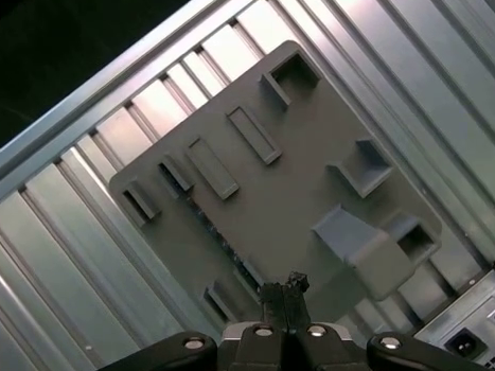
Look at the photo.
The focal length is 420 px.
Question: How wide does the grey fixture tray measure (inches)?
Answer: 7.9

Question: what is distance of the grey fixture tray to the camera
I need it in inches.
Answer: 14.3

